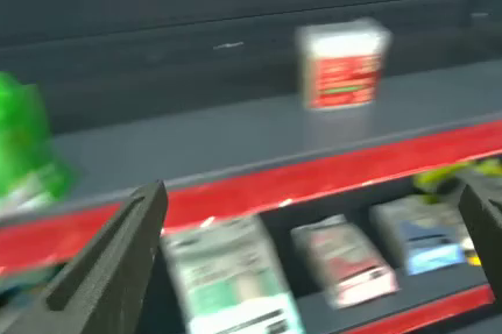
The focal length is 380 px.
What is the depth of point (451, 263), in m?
0.784
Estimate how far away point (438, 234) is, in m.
0.805
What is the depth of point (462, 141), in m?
0.436
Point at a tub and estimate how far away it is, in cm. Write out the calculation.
Position in the image: (340, 63)
Endpoints: (342, 23), (350, 106)
Apparent size = √((350 − 342)² + (106 − 23)²) = 83 px
Actual size ≈ 9.5 cm
Depth = focal length × actual size / apparent size = 380 × 9.5 / 83 = 43.5 cm
